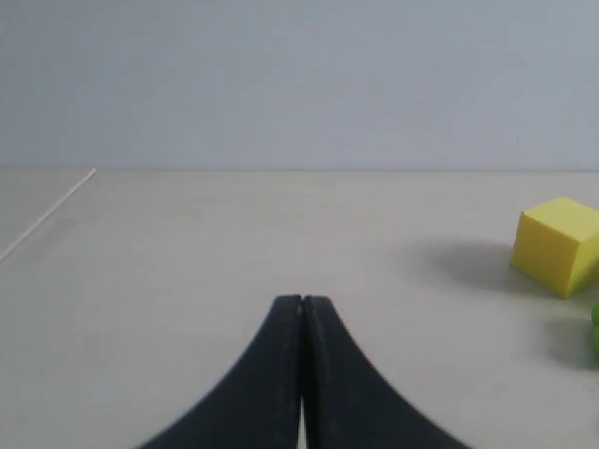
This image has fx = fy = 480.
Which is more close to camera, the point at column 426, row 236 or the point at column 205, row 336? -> the point at column 205, row 336
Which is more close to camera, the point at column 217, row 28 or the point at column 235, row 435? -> the point at column 235, row 435
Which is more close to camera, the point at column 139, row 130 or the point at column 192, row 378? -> the point at column 192, row 378
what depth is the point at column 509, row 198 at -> 0.598 m
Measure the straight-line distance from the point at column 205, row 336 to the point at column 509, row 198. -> 0.406 m
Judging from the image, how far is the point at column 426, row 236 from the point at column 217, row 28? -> 0.357 m
